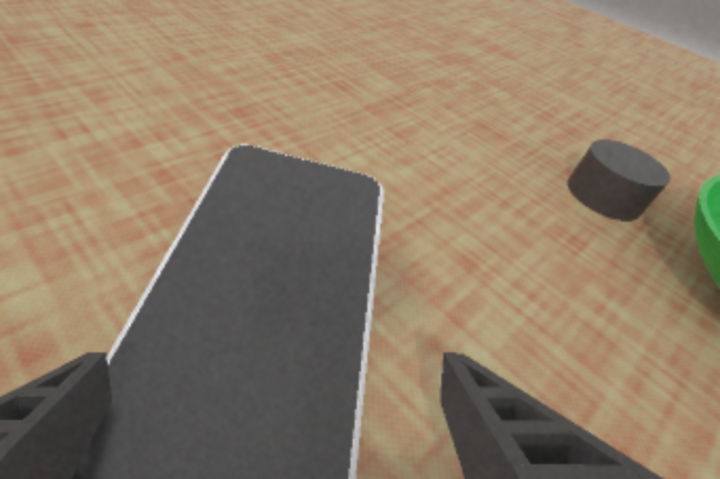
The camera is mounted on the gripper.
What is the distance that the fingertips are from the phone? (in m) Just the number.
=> 0.020
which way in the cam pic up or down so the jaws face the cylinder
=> up
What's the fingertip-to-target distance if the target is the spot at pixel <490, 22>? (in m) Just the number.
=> 0.439
